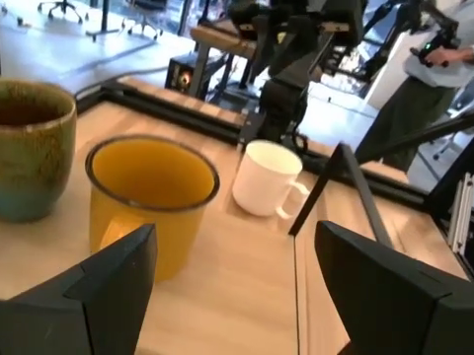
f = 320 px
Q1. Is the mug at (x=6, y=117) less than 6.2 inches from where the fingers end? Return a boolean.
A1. false

